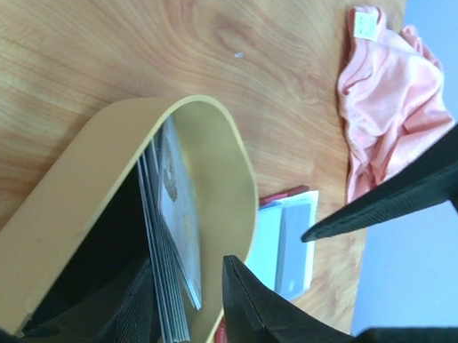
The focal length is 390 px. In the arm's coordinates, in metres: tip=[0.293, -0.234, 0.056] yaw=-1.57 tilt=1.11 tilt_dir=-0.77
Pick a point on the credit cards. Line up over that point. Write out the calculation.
Credit cards: pixel (174, 218)
Where the gripper would land: (178, 256)
Offset right in the image ≈ 0.002 m
Offset up in the image ≈ 0.015 m
Image right, in the arm's axes = (cos(yaw), sin(yaw)) = (cos(-1.57), sin(-1.57)) = (0.001, -1.000)
Image up, in the arm's axes = (-sin(yaw), cos(yaw)) = (1.000, 0.001)
Move = offset right · image right + offset up · image up = 0.002 · (0.001, -1.000) + 0.015 · (1.000, 0.001) = (0.015, -0.002) m
Goal = tip + move = (0.293, -0.234) + (0.015, -0.002) = (0.308, -0.236) m
Length of the move = √(0.015² + (-0.002)²) = 0.015 m
Lined up before moving (within 0.02 m)? 0.015 < 0.02, so yes
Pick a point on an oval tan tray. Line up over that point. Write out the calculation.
Oval tan tray: pixel (76, 199)
Where the gripper would land: (178, 256)
Offset right in the image ≈ -0.043 m
Offset up in the image ≈ 0.027 m
Image right, in the arm's axes = (cos(yaw), sin(yaw)) = (cos(-1.57), sin(-1.57)) = (0.001, -1.000)
Image up, in the arm's axes = (-sin(yaw), cos(yaw)) = (1.000, 0.001)
Move = offset right · image right + offset up · image up = -0.043 · (0.001, -1.000) + 0.027 · (1.000, 0.001) = (0.027, 0.043) m
Goal = tip + move = (0.293, -0.234) + (0.027, 0.043) = (0.320, -0.191) m
Length of the move = √(0.027² + 0.043²) = 0.051 m
Lined up before moving (within 0.02 m)? 0.051 ≥ 0.02, so no
